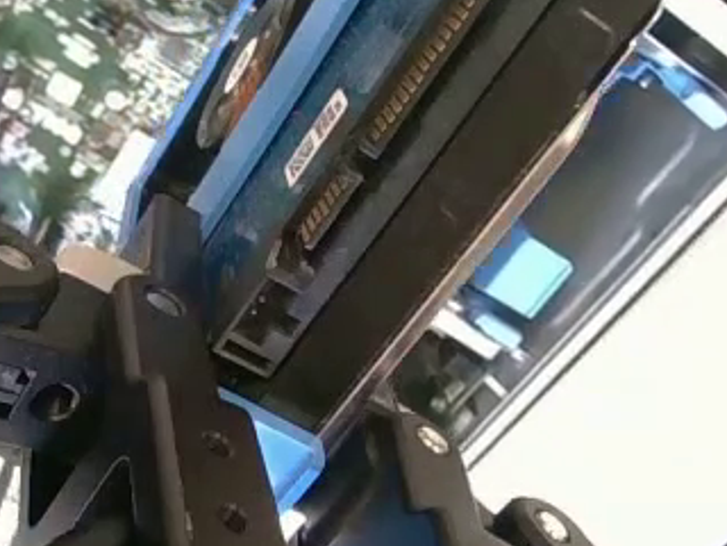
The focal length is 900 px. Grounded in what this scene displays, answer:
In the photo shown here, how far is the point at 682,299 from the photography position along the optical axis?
0.554 meters

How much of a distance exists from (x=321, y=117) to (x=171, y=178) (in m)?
0.059

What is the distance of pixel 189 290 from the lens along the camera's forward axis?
0.419ft

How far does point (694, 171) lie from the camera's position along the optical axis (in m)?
0.352

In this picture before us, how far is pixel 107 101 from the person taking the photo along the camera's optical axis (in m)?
0.432

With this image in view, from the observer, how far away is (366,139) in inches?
4.68

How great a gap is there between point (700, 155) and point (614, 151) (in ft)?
0.178

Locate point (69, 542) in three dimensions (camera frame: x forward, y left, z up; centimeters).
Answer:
(7.7, 2.6, -2.4)

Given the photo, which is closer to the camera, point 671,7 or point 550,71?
point 550,71

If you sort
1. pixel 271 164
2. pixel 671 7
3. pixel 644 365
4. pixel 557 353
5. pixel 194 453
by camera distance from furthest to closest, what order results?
1. pixel 644 365
2. pixel 557 353
3. pixel 671 7
4. pixel 271 164
5. pixel 194 453

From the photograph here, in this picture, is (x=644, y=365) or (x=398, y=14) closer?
(x=398, y=14)

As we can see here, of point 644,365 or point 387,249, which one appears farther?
point 644,365

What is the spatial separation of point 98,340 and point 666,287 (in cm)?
48.6

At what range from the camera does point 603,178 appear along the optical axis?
39.9 cm

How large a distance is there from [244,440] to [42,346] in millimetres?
28

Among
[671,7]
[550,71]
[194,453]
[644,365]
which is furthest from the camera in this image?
[644,365]

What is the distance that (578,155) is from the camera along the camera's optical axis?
0.425 meters

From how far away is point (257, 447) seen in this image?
0.306 ft

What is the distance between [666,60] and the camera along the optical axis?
0.327 m

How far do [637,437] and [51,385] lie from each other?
536 millimetres

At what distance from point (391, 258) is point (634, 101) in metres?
0.324

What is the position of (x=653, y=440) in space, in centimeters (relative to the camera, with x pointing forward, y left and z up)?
(59.3, -17.9, -10.6)

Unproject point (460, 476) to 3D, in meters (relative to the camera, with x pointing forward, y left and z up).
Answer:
(0.119, -0.012, -0.026)
